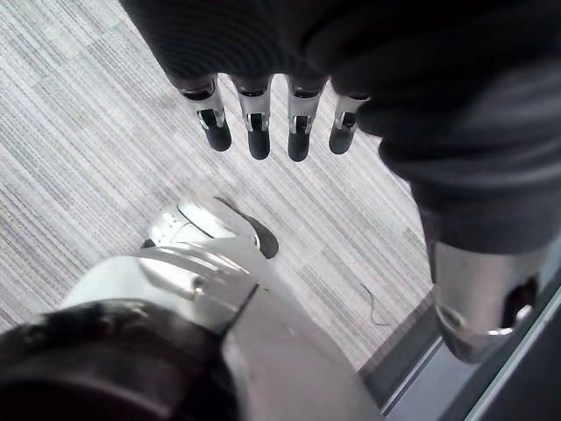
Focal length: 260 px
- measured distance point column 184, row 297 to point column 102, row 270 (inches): 2.8
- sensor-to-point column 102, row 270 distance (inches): 5.9
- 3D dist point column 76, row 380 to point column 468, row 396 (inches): 26.4
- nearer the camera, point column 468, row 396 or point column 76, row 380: point column 76, row 380
